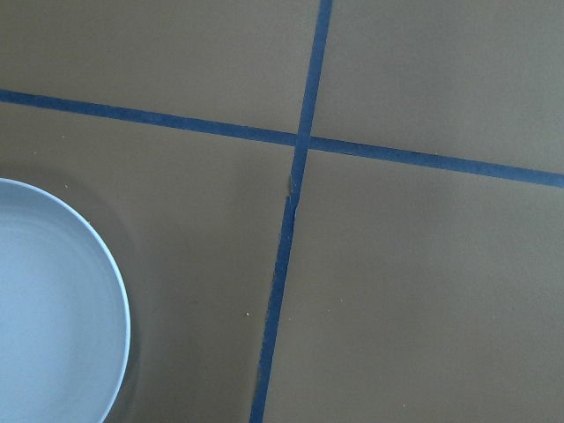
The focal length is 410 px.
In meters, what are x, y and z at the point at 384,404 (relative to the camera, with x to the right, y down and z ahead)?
(0.078, 0.149, 0.312)

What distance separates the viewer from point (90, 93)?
0.332 meters

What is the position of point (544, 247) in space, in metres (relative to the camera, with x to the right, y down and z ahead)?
(0.200, 0.028, 0.312)

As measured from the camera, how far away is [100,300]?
0.314 m

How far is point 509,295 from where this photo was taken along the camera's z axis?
0.312 metres

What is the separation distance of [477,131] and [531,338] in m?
0.164

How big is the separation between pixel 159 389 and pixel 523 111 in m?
0.358

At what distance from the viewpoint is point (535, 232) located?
0.313 meters

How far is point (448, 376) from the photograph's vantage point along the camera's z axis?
0.311 meters

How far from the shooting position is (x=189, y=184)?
0.325 meters

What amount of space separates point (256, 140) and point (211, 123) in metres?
0.039

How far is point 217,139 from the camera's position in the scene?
1.069 ft

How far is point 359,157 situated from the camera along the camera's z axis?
0.320m

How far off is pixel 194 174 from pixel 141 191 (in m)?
0.045

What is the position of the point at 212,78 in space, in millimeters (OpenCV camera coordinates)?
(-57, -106, 328)

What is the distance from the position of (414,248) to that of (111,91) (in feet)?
0.896

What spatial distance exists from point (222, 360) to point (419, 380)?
0.152m

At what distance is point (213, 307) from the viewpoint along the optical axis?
320 millimetres
